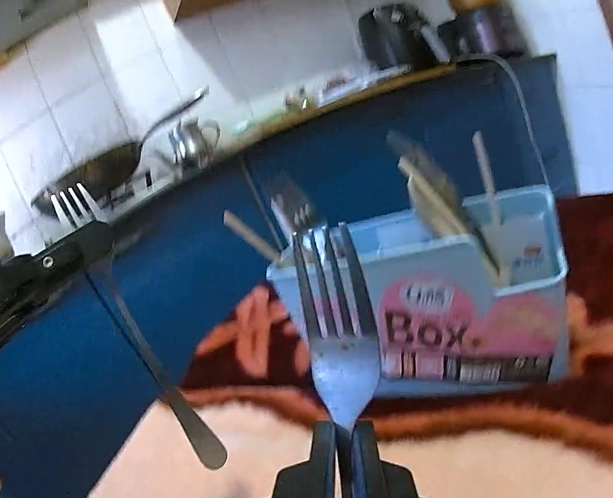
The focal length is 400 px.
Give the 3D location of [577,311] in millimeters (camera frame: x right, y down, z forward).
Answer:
(208, 39, 250)

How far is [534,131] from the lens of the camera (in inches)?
46.43

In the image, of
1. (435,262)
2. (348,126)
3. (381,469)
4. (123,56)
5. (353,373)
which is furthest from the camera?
(123,56)

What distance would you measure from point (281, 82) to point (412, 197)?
122.1cm

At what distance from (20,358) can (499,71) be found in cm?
148.5

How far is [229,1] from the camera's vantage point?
117.6 cm

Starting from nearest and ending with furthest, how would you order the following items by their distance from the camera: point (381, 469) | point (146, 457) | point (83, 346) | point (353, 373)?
point (381, 469) < point (353, 373) < point (146, 457) < point (83, 346)

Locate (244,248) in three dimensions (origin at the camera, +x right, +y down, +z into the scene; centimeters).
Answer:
(-13.0, -0.4, 82.5)

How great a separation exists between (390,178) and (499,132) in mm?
460

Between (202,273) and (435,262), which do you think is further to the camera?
(202,273)

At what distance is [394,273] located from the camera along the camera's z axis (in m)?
0.223

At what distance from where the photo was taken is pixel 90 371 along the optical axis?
0.707m

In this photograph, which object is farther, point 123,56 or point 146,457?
point 123,56

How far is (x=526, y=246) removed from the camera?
0.778 ft

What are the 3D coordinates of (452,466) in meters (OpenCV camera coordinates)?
(0.081, 0.119, 0.185)

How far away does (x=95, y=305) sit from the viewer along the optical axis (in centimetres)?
70.4

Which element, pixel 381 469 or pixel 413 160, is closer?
pixel 381 469

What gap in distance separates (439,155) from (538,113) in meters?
0.539

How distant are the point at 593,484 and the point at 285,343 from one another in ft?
1.015

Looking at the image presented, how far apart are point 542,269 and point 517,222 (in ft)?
0.123

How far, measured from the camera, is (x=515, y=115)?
1125mm

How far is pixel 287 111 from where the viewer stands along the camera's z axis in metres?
1.164

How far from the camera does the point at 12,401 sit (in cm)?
63.0
